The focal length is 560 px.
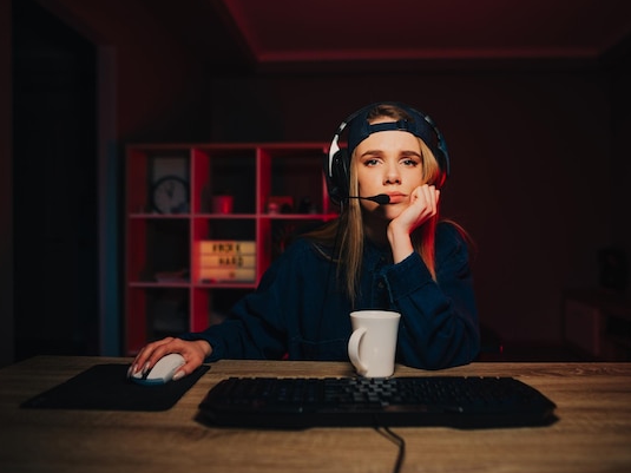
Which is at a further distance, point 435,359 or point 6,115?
point 6,115

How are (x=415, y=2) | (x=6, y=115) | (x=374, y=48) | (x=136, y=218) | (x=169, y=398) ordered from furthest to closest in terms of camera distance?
(x=374, y=48)
(x=415, y=2)
(x=136, y=218)
(x=6, y=115)
(x=169, y=398)

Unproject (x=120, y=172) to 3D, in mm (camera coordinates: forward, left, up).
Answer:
(3365, 1161, 381)

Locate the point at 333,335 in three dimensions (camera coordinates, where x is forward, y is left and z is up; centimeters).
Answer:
(142, -5, -25)

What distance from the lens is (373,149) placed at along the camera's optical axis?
1.25 m

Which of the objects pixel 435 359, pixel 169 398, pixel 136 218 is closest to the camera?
pixel 169 398

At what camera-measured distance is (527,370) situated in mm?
1065

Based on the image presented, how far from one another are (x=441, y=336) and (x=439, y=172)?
0.43 meters

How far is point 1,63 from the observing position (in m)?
2.30

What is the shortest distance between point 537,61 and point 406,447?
16.4 feet

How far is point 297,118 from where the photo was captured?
537 centimetres

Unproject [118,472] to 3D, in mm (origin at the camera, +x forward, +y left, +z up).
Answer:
(615, 214, -257)

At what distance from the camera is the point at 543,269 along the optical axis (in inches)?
205

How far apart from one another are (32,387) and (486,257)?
479 cm

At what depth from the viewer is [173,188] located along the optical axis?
3357 mm

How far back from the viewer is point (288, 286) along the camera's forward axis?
1486 millimetres

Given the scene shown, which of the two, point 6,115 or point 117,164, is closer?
point 6,115

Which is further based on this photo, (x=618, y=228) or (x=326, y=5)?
(x=618, y=228)

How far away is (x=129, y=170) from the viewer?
321 cm

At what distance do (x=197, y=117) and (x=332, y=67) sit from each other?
4.33ft

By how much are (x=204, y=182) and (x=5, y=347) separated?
59.0 inches

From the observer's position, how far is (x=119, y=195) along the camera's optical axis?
11.1ft

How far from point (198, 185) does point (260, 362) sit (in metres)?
2.34
